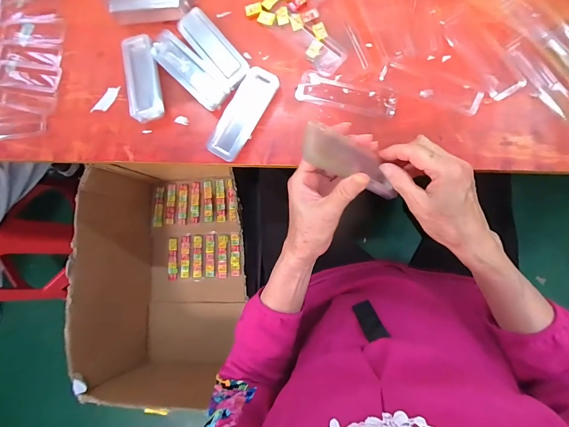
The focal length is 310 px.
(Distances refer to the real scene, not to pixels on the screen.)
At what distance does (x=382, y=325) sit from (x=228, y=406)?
0.202 m

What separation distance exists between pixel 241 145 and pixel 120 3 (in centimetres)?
32.2

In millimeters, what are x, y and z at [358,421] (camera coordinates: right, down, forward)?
(63, 178, 267)

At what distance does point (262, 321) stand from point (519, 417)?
258mm

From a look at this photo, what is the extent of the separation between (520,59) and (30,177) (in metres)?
1.069

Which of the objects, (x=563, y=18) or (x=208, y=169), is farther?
(x=208, y=169)

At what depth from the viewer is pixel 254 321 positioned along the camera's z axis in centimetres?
39.8

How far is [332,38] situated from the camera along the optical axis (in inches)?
17.80

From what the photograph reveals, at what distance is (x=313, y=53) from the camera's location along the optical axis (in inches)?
18.00

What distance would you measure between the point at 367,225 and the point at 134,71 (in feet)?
2.675

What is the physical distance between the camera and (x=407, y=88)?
431mm

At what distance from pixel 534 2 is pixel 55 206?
1.757 metres

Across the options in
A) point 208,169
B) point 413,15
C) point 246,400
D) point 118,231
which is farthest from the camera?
point 208,169

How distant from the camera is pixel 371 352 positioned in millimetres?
335

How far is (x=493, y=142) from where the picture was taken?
0.405 m

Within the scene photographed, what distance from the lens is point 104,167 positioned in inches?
29.83

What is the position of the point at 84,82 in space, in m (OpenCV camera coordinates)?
(-0.348, -0.228, 0.543)

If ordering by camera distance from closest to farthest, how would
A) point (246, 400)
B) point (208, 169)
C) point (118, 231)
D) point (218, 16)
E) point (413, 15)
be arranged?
1. point (246, 400)
2. point (413, 15)
3. point (218, 16)
4. point (118, 231)
5. point (208, 169)

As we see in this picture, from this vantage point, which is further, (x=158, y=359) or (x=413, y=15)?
(x=158, y=359)

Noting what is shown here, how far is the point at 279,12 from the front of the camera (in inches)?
18.81

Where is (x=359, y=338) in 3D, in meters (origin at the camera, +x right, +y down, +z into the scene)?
(0.088, 0.146, 0.366)

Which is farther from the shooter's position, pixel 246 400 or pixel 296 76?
pixel 296 76

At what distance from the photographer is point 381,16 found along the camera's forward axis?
441 millimetres
